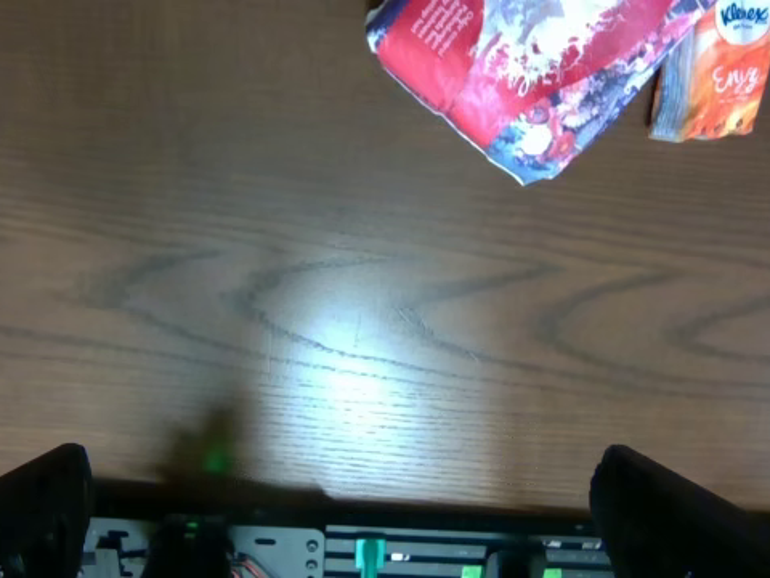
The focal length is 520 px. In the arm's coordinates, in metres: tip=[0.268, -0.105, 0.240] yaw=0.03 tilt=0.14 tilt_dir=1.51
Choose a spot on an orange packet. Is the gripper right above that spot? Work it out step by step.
Orange packet: pixel (714, 71)
Going straight down, the gripper lands at: (332, 218)
Offset right in the picture ≈ 0.197 m
Offset up in the picture ≈ 0.087 m
Picture right, in the arm's axes = (cos(yaw), sin(yaw)) = (cos(0.03), sin(0.03)) = (1.000, 0.030)
Picture up, in the arm's axes = (-sin(yaw), cos(yaw)) = (-0.030, 1.000)
Move = offset right × picture right + offset up × picture up = 0.197 × (1.000, 0.030) + 0.087 × (-0.030, 1.000) = (0.194, 0.093) m
New position = tip + move = (0.268, -0.105) + (0.194, 0.093) = (0.462, -0.012) m
Length of the move = √(0.194² + 0.093²) = 0.215 m
Lined up (within 0.02 m)? 0.215 ≥ 0.02, so no
